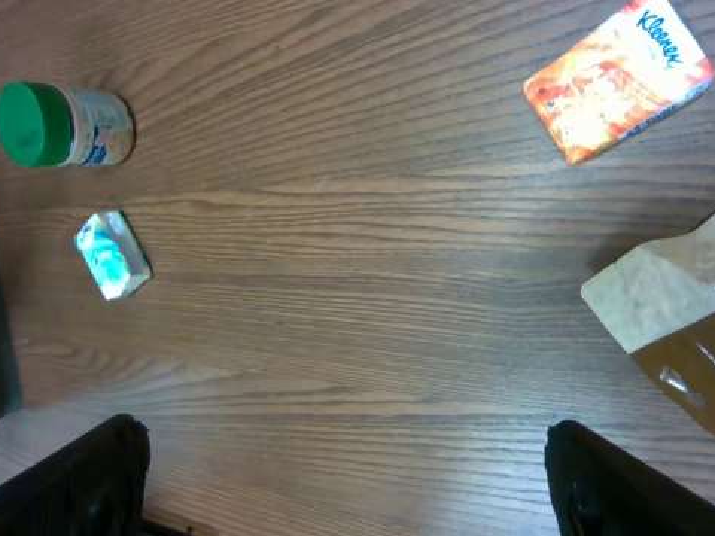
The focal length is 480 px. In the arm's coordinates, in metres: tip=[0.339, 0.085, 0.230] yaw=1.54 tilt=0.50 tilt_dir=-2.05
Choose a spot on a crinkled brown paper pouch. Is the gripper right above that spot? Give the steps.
Crinkled brown paper pouch: pixel (714, 302)
Spot straight below the gripper: (526, 247)
Error right in the picture ~ 0.091 m
Error up in the picture ~ -0.009 m
Picture right, in the arm's axes = (cos(yaw), sin(yaw)) = (cos(1.54), sin(1.54)) = (0.031, 1.000)
Picture up, in the arm's axes = (-sin(yaw), cos(yaw)) = (-1.000, 0.031)
Move = error right * picture right + error up * picture up = 0.091 * (0.031, 1.000) + (-0.009) * (-1.000, 0.031) = (0.012, 0.091) m
Goal = tip + move = (0.339, 0.085) + (0.012, 0.091) = (0.351, 0.176) m
Distance to move = sqrt(0.012**2 + 0.091**2) = 0.092 m
Lined up (within 0.02 m)? 0.092 >= 0.02, so no
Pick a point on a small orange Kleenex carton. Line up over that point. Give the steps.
Small orange Kleenex carton: pixel (635, 72)
Spot straight below the gripper: (526, 247)
Error right in the picture ~ 0.049 m
Error up in the picture ~ 0.098 m
Picture right, in the arm's axes = (cos(yaw), sin(yaw)) = (cos(1.54), sin(1.54)) = (0.031, 1.000)
Picture up, in the arm's axes = (-sin(yaw), cos(yaw)) = (-1.000, 0.031)
Move = error right * picture right + error up * picture up = 0.049 * (0.031, 1.000) + 0.098 * (-1.000, 0.031) = (-0.096, 0.052) m
Goal = tip + move = (0.339, 0.085) + (-0.096, 0.052) = (0.243, 0.137) m
Distance to move = sqrt((-0.096)**2 + 0.052**2) = 0.109 m
Lined up before the move (within 0.02 m)? 0.109 >= 0.02, so no
